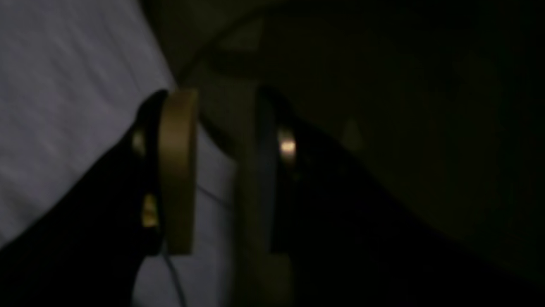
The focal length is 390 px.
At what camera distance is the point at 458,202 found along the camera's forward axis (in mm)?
162

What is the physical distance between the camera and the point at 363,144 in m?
0.165

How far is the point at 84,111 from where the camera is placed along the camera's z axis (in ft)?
0.604

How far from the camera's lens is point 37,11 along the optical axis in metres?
0.174

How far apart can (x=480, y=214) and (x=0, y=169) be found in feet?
0.775

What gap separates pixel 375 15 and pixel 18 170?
19.7 cm

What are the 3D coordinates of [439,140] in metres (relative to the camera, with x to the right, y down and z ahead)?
(0.063, -0.006, 0.158)

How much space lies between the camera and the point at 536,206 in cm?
16.0

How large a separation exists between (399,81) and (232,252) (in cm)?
10.7

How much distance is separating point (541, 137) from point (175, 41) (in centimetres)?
14.8

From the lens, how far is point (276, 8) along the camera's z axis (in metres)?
0.158

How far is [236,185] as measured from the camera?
181 mm

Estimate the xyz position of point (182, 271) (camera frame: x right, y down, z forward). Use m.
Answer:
(-0.046, 0.059, 0.197)

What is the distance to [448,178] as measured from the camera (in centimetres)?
16.1

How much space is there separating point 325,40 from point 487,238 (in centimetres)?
9.9

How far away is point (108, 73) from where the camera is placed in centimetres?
17.7

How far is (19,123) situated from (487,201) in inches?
8.74

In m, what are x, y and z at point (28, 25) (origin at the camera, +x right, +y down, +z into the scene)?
(-0.123, -0.065, 0.177)
